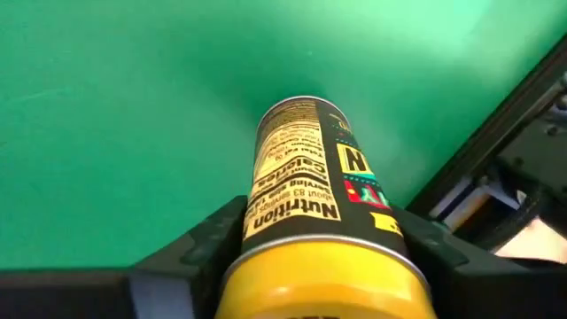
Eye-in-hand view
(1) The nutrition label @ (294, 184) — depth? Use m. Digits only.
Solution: 0.081
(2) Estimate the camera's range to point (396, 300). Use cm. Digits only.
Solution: 5.6
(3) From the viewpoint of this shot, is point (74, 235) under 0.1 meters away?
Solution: no
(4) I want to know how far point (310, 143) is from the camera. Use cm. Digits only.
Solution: 10.1
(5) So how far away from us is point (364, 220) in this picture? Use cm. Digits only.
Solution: 7.1
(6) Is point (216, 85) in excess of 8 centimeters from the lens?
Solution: yes
